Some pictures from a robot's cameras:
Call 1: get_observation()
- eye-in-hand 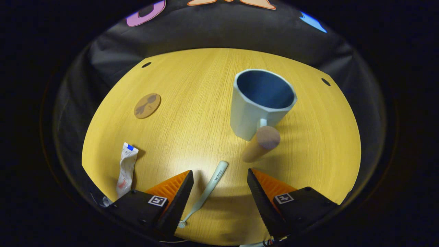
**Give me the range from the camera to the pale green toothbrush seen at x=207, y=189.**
138 millimetres

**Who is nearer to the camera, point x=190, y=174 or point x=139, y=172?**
point x=190, y=174

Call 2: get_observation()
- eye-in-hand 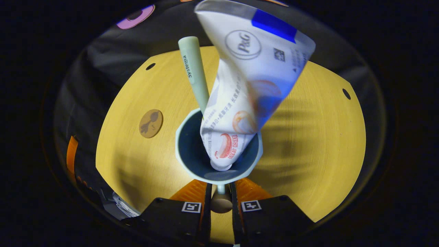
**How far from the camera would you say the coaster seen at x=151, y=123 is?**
257 millimetres

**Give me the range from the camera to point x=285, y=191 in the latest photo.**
154 millimetres

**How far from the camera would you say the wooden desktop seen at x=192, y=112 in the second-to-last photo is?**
217 millimetres

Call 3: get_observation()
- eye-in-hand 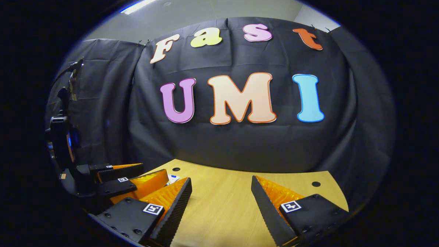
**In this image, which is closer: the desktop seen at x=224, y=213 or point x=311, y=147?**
the desktop seen at x=224, y=213

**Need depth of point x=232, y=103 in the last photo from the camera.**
585 millimetres

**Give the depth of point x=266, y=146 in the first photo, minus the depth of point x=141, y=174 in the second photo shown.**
-131 millimetres

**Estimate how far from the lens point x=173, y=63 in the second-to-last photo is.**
351 millimetres

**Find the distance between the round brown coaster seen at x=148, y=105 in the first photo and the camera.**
228 millimetres

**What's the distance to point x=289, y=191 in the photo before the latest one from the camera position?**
152 millimetres

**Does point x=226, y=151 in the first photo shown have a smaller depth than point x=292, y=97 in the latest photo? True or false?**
true

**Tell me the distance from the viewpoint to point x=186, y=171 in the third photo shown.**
701 millimetres

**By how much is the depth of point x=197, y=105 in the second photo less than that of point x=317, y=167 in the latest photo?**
206 millimetres

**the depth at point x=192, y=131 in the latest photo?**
696 millimetres

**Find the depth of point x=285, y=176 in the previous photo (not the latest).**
168 millimetres

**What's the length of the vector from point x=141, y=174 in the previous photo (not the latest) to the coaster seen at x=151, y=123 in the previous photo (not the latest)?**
164 millimetres

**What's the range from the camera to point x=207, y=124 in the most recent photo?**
654 millimetres

